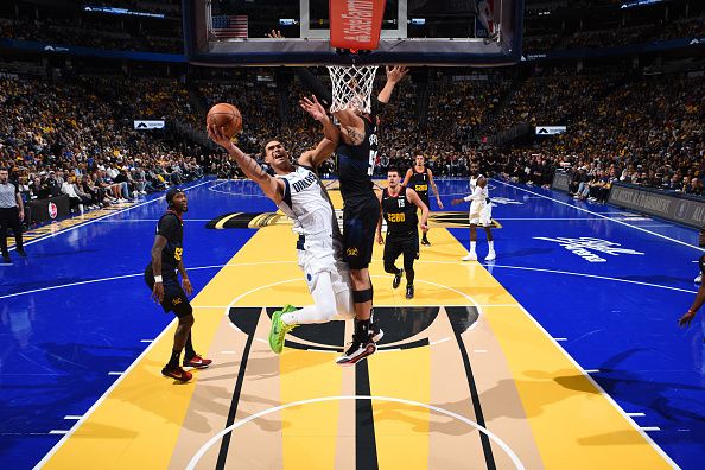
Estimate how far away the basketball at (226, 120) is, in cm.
452.3
